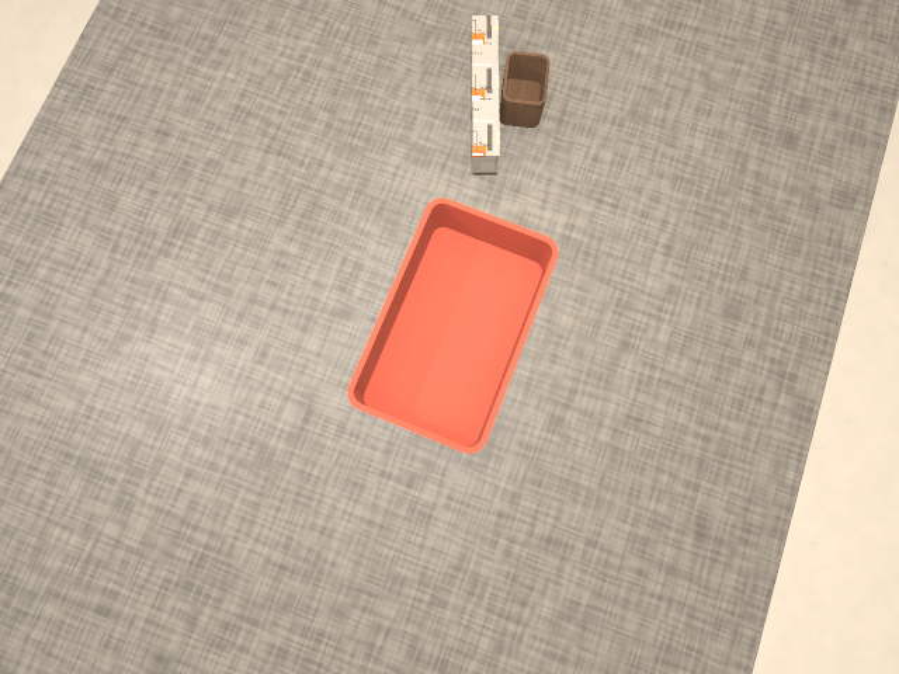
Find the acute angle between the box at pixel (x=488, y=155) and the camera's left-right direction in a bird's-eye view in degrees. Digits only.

90

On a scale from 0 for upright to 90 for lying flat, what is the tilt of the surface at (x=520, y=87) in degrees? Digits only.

89

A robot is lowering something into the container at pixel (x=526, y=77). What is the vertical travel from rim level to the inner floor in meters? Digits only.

0.050

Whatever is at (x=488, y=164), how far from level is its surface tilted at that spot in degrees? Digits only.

90

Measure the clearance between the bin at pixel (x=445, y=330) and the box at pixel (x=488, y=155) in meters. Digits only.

0.074

